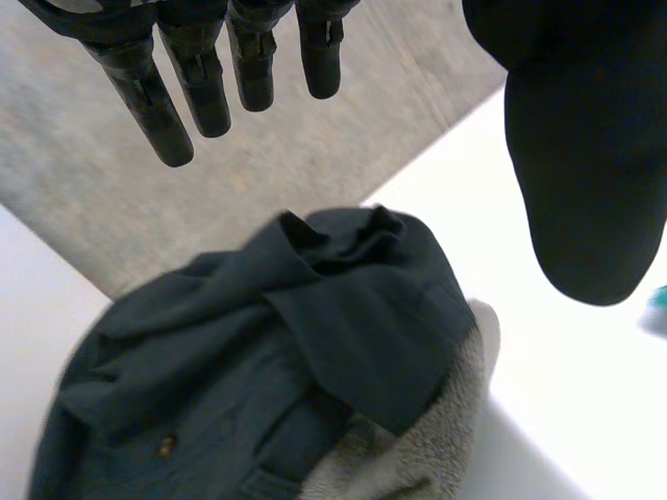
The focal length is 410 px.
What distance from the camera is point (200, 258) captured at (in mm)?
332

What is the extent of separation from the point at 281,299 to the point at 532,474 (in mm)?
156

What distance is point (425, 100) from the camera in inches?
25.14

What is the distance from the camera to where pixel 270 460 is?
221 millimetres

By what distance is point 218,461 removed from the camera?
0.23 metres

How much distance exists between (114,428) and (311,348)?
0.15m

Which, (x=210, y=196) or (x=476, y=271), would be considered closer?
(x=476, y=271)

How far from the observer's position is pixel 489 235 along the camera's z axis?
1.184 feet

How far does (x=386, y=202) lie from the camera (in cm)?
59.0

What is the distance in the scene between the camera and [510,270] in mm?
310

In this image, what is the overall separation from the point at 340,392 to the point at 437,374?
5.5cm

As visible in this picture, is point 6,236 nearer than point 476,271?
No

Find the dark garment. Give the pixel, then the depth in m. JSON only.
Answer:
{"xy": [313, 343], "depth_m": 0.234}

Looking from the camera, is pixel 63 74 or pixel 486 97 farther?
pixel 486 97

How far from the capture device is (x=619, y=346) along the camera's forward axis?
0.708ft

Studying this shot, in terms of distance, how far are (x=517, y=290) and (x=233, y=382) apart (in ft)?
0.67

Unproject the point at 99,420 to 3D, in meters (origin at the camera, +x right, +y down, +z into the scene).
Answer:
(-0.152, 0.108, 0.262)

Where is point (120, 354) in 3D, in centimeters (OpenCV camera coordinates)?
(-14.6, 6.9, 27.7)
